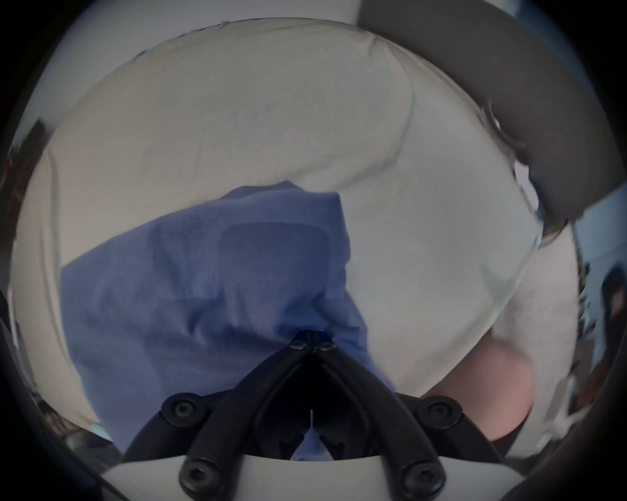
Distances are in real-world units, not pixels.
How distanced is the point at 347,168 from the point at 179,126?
0.181 m

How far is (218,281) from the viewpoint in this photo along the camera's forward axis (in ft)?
0.339

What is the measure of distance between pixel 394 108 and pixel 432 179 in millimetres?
122

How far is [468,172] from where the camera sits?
0.183m

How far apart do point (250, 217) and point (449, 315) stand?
0.178m

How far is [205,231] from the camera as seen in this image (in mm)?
103

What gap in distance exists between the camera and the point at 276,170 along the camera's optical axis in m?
0.132

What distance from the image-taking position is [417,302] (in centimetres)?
12.6

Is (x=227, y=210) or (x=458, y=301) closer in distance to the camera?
(x=227, y=210)

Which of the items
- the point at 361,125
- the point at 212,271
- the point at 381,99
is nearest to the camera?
the point at 212,271

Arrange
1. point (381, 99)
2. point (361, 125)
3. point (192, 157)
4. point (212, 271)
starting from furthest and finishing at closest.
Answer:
1. point (381, 99)
2. point (361, 125)
3. point (192, 157)
4. point (212, 271)

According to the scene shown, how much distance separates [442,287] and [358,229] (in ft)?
0.300

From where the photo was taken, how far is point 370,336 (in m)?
0.115

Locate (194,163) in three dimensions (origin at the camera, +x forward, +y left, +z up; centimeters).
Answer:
(12.4, 10.0, 7.4)

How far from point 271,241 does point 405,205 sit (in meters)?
0.115

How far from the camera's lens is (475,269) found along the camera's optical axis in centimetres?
14.7

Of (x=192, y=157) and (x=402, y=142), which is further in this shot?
(x=402, y=142)

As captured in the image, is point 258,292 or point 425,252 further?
point 425,252

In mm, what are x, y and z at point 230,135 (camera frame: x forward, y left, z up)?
(136, 75, 104)

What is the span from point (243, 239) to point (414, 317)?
13.3cm

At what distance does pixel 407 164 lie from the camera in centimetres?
15.8

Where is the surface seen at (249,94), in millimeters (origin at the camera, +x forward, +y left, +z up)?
(156, 75, 182)

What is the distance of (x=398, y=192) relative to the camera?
0.146 metres
